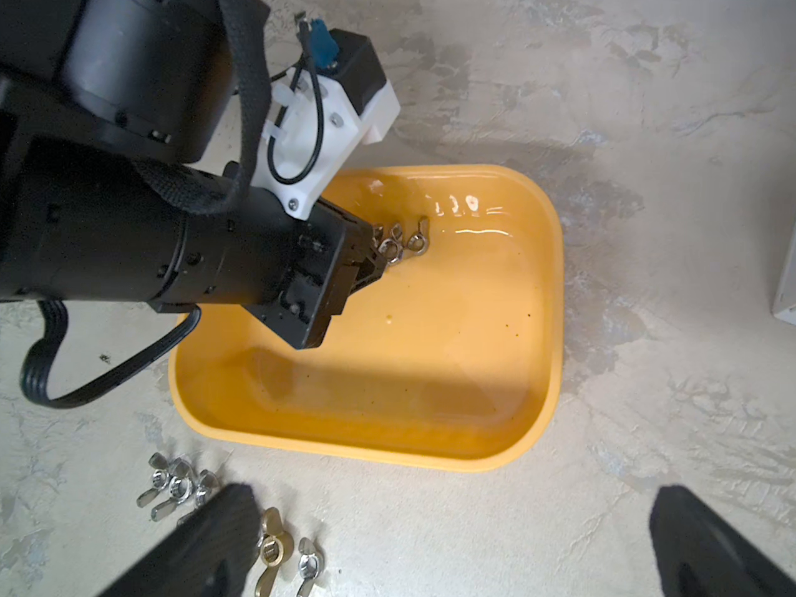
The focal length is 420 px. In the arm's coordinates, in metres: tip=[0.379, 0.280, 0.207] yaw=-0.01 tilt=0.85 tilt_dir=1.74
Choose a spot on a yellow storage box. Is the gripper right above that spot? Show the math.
Yellow storage box: pixel (379, 414)
Where the gripper would land: (513, 472)
Offset right in the image ≈ -0.092 m
Offset up in the image ≈ 0.034 m
Image right, in the arm's axes = (cos(yaw), sin(yaw)) = (cos(-0.01), sin(-0.01)) = (1.000, -0.010)
Image up, in the arm's axes = (-sin(yaw), cos(yaw)) = (0.010, 1.000)
Move = offset right × image right + offset up × image up = -0.092 × (1.000, -0.010) + 0.034 × (0.010, 1.000) = (-0.092, 0.035) m
New position = tip + move = (0.379, 0.280) + (-0.092, 0.035) = (0.287, 0.315) m
Distance to move = √((-0.092)² + 0.035²) = 0.098 m
Lined up (within 0.02 m)? 0.098 ≥ 0.02, so no
